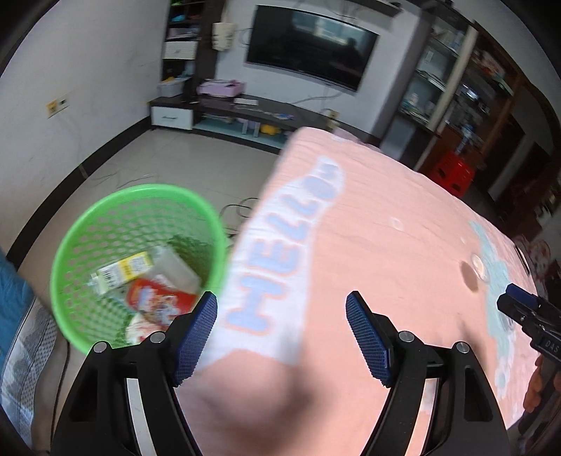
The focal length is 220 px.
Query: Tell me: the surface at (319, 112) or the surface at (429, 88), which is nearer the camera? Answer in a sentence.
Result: That would be the surface at (429, 88).
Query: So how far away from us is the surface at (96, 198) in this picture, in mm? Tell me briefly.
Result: Looks like 975 mm.
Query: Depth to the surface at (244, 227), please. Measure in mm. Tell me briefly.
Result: Close to 258 mm.
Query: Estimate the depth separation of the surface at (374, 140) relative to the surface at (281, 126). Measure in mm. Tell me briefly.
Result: Close to 244 mm.
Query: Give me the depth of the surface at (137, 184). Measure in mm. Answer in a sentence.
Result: It's 1122 mm away.
